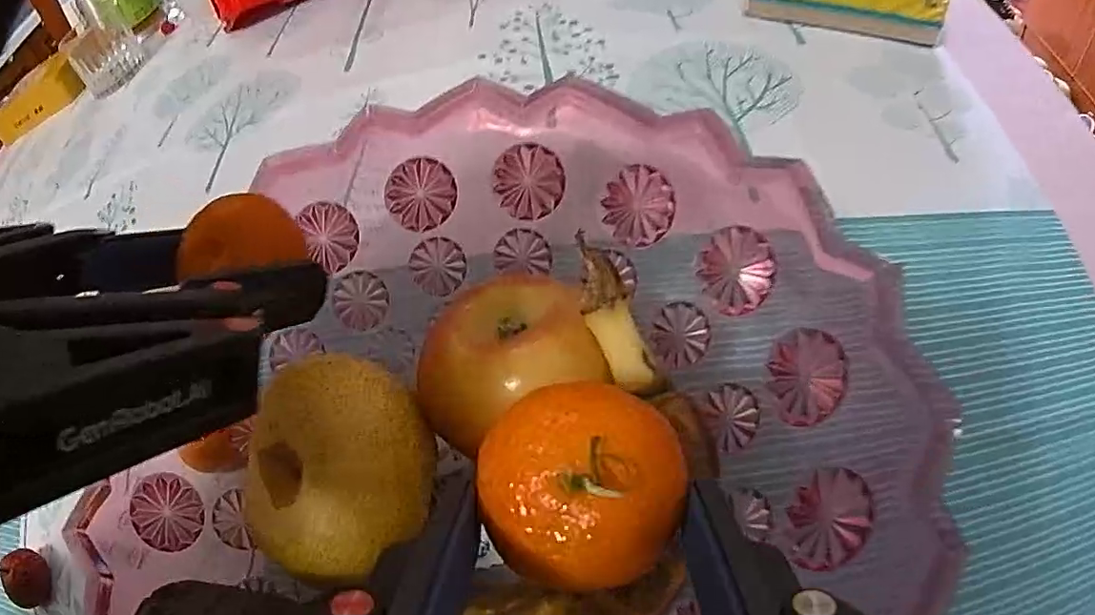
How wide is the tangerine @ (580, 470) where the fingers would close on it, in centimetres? About 4.1 centimetres
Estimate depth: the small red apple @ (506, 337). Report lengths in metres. About 0.162 metres
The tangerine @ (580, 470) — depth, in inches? About 4.1 inches
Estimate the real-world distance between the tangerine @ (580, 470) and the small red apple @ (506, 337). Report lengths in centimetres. About 6.6 centimetres
